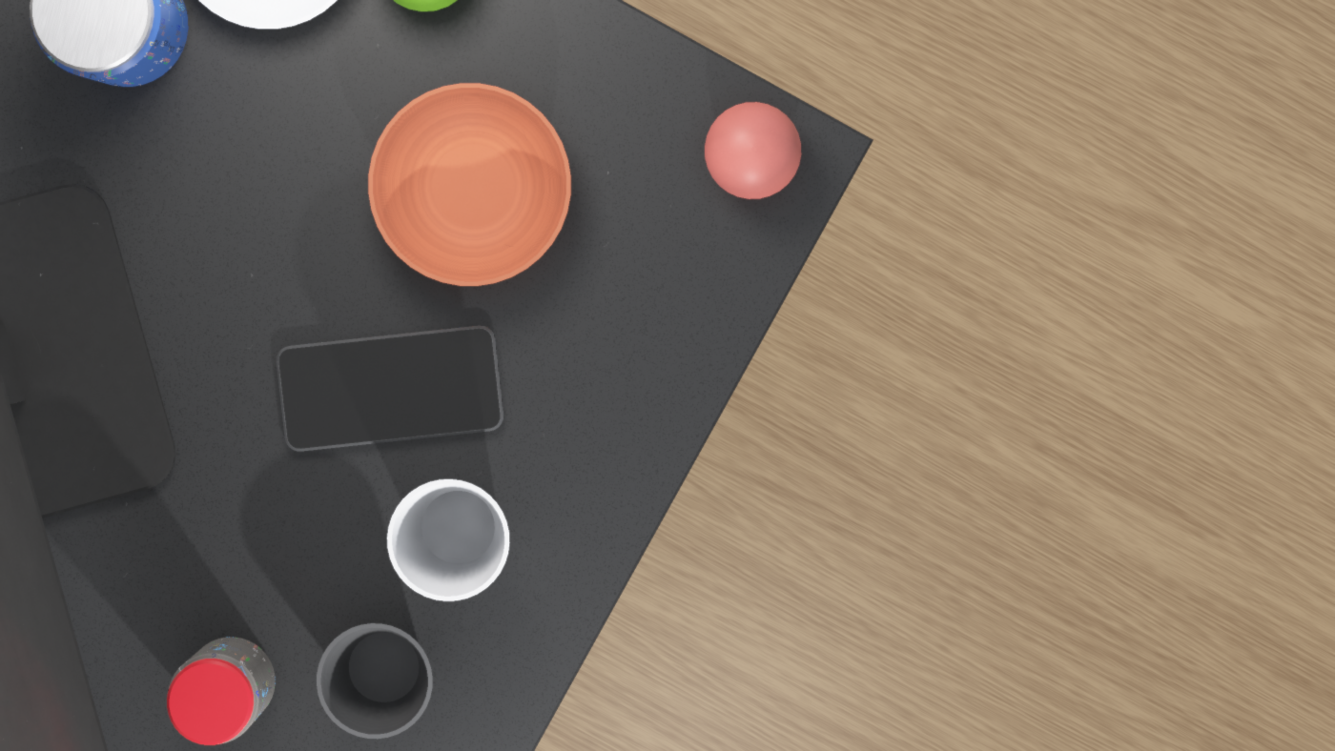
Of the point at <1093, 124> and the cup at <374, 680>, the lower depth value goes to the cup at <374, 680>.
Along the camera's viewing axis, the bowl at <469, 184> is 2.26 metres out.
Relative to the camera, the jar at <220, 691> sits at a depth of 2.16 metres.
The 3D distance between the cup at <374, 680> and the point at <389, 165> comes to 0.36 metres.
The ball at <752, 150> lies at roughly 2.20 metres from the camera.
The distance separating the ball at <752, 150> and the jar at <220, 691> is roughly 0.51 metres.
